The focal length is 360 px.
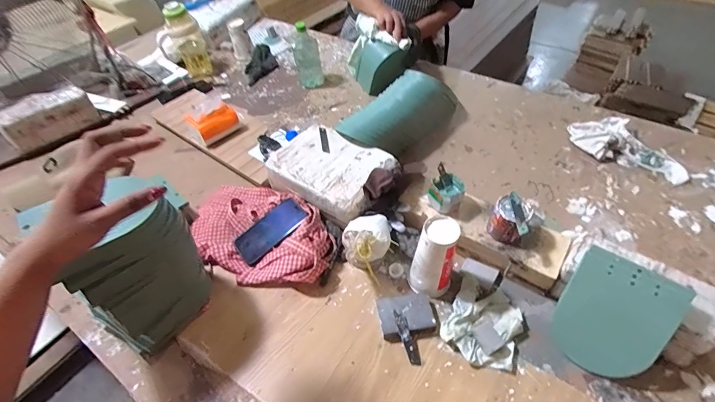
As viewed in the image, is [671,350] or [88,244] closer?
[88,244]

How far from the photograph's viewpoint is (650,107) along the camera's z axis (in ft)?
5.982

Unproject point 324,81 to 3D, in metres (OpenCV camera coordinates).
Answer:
(-0.121, -0.432, 1.298)

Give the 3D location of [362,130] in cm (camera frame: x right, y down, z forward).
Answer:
(1.4, -18.2, 92.2)

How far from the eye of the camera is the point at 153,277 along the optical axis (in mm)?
569

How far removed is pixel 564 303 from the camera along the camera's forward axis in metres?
0.622

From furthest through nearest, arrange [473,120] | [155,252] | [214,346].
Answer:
[473,120]
[214,346]
[155,252]

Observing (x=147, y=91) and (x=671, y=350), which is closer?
(x=671, y=350)

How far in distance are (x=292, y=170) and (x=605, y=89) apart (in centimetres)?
197.5

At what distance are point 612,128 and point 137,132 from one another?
3.555 ft

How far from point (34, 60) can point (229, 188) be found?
0.902 metres

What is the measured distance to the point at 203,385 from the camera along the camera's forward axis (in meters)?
0.602

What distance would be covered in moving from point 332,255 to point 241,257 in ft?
0.651

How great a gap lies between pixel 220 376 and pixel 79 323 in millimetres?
309

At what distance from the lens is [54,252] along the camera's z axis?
0.348 m

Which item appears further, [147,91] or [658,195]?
[147,91]

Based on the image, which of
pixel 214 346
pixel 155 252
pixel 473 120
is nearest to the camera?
pixel 155 252

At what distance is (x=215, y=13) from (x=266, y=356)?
1398 mm

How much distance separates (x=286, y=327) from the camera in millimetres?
675

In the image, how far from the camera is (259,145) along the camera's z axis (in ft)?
3.338

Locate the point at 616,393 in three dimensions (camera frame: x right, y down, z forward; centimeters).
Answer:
(42.7, 31.8, 59.2)

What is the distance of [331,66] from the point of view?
137.8cm

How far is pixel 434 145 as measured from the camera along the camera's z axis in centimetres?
101.8
